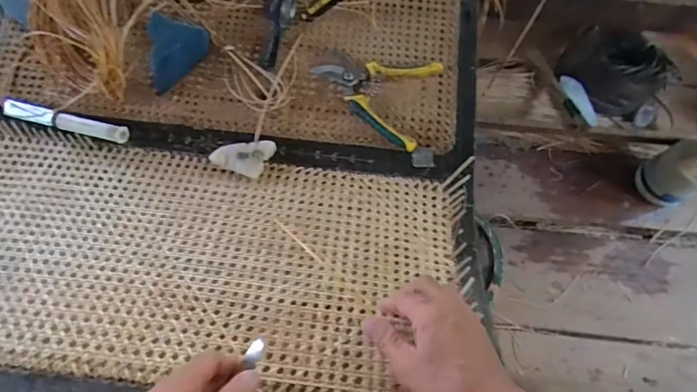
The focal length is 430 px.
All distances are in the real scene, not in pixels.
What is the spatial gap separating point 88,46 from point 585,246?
1349 millimetres

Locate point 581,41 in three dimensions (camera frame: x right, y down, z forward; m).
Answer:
(0.788, -0.522, 1.450)

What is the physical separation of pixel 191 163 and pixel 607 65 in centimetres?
129.6

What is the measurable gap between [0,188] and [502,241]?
1.214 metres

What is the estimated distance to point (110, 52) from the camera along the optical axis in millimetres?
568

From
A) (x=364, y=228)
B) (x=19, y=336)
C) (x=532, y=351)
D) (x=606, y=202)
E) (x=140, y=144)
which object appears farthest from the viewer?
(x=606, y=202)

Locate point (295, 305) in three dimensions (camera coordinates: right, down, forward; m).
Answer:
(-0.057, 0.118, 0.461)

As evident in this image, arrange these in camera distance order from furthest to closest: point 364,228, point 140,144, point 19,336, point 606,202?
point 606,202 → point 140,144 → point 364,228 → point 19,336

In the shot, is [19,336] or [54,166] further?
[54,166]

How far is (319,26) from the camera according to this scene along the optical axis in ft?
2.143

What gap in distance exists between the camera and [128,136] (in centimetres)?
59.7

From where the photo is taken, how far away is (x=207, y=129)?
2.004 ft

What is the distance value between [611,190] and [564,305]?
393 mm

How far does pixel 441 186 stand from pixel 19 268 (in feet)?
1.682

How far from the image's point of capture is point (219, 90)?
2.042ft

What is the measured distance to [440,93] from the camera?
63.4cm

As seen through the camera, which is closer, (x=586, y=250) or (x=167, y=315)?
(x=167, y=315)

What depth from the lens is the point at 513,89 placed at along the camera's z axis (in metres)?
1.469

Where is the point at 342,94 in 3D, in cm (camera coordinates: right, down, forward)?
(-0.9, -14.8, 62.6)

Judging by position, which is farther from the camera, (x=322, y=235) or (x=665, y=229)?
(x=665, y=229)

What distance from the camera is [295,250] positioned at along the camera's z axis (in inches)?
20.05

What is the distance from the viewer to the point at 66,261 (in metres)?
0.479

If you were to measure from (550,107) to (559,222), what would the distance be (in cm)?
36.8
